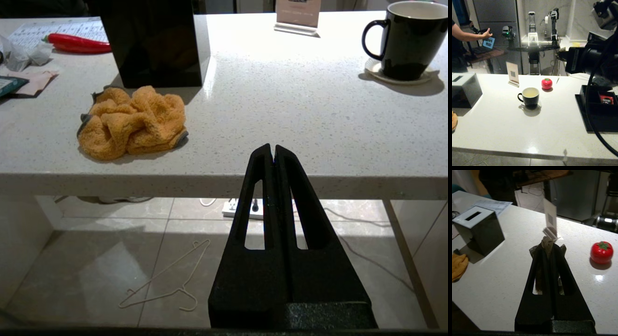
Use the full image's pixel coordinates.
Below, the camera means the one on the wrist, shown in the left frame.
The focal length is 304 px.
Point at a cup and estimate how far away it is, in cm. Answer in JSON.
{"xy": [407, 39], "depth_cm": 44.6}
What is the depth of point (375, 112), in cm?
42.9
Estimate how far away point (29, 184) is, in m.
0.360
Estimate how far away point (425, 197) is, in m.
0.350
